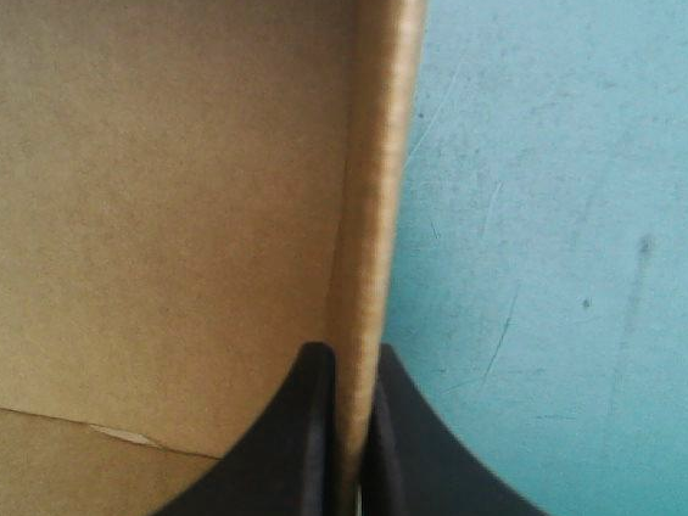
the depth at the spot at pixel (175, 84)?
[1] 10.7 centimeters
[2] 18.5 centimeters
2
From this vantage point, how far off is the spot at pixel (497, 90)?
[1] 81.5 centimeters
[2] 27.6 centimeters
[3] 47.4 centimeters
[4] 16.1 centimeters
2
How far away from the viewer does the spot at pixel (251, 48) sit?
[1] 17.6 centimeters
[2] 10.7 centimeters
1
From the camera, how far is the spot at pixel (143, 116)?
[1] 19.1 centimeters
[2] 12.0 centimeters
1
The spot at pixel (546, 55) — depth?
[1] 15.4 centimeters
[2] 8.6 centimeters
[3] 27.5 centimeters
3
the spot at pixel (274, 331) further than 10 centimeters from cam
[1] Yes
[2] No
1
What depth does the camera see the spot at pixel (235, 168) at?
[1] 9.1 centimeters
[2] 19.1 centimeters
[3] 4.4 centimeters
2
